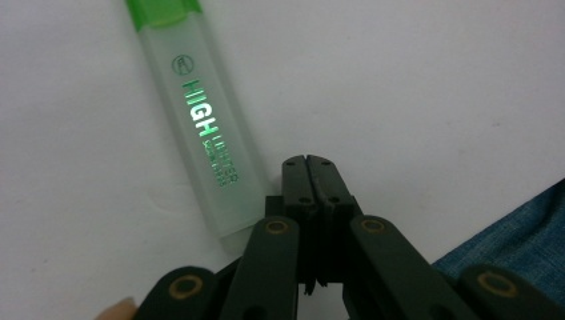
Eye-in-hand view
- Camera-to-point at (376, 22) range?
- 11.9 cm.
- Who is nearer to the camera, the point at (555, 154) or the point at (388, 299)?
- The point at (388, 299).
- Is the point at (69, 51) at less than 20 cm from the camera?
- Yes.
